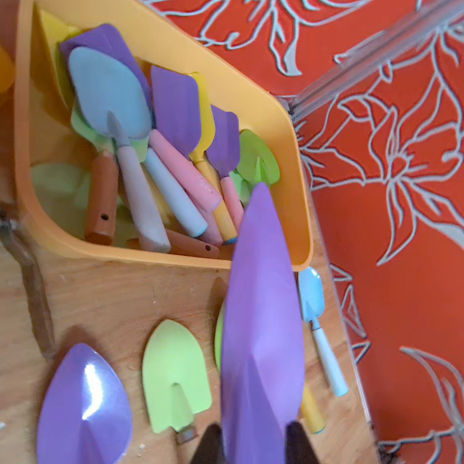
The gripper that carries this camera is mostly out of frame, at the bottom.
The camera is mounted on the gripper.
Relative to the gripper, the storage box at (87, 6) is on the left.
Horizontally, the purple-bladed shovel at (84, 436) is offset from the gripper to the left.
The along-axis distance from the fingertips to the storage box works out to 29 centimetres.
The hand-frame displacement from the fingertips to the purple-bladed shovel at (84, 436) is 14 centimetres left, 15 centimetres down and 11 centimetres forward.
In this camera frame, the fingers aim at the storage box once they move up.
